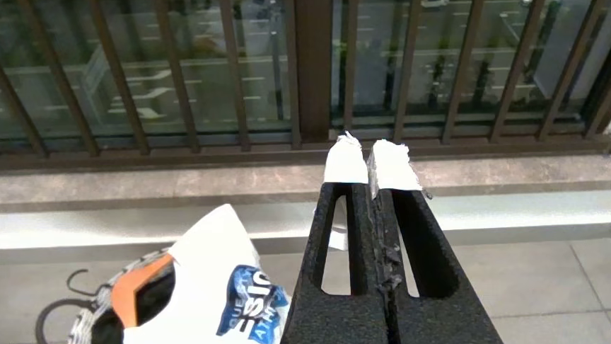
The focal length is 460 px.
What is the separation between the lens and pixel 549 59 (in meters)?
1.006

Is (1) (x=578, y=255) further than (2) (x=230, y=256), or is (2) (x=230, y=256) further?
(1) (x=578, y=255)

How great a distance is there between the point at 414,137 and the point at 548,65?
34.3 centimetres

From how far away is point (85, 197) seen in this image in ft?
3.686

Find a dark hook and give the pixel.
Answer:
(56,325)

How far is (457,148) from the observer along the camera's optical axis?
3.655ft

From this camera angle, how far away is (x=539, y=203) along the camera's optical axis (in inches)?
46.02

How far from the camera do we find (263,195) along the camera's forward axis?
1115mm

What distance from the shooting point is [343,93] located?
1.060 m

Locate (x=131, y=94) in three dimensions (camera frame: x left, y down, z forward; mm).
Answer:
(395, -178, 1064)

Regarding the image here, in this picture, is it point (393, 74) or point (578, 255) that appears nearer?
point (393, 74)

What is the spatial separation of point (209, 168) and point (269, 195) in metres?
0.171

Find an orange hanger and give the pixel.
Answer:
(134,283)

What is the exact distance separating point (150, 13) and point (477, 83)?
28.80 inches

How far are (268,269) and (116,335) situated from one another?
48.3cm

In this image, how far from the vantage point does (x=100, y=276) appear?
4.166ft

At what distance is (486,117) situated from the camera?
113.1cm

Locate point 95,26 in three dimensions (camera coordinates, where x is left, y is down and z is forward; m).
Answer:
(0.420, -0.291, 0.934)

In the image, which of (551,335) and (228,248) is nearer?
(228,248)
